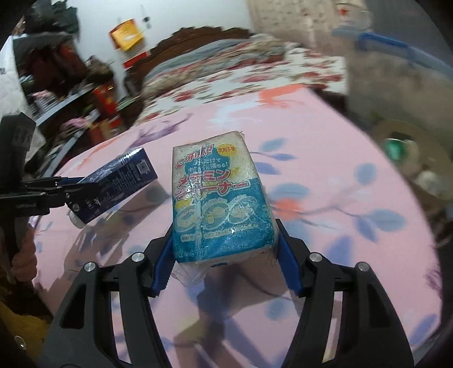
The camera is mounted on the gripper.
Verify: width of the blue-and-yellow printed label seen at [218, 198] > 3 centimetres? (Y/N)
Answer: Y
If I'm looking through this camera, how far away is the blue-and-yellow printed label seen at [218, 198] (centimetres)? Reply in plain English.
Answer: Roughly 9.9 centimetres.
